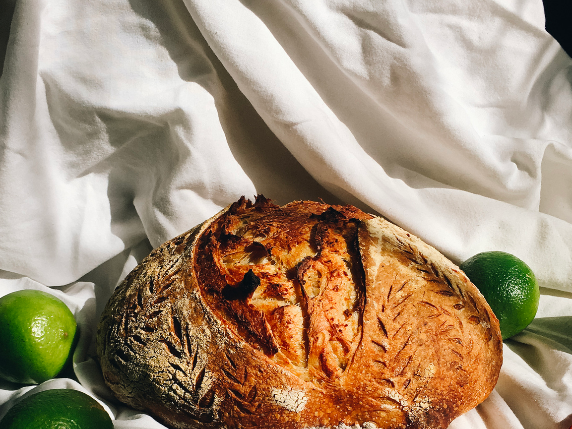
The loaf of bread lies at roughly 43.8 cm from the camera.
